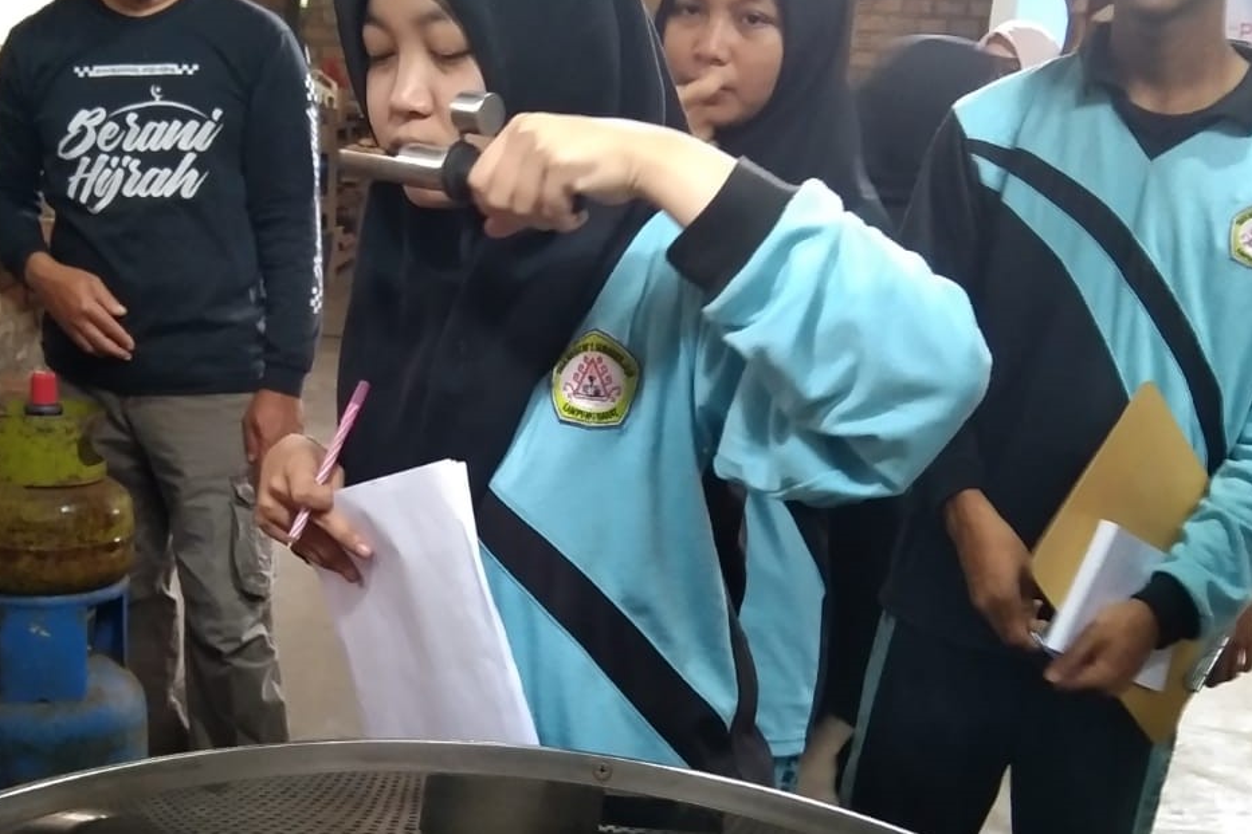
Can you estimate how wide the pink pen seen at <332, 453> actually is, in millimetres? Maybe 10 millimetres.
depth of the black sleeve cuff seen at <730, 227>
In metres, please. Estimated at 1.245 metres.
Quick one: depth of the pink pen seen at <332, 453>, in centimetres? Maybe 149.4 centimetres.
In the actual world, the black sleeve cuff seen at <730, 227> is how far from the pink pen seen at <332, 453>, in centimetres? I get 41.4 centimetres.
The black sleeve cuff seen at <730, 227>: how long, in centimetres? Maybe 8.9 centimetres.
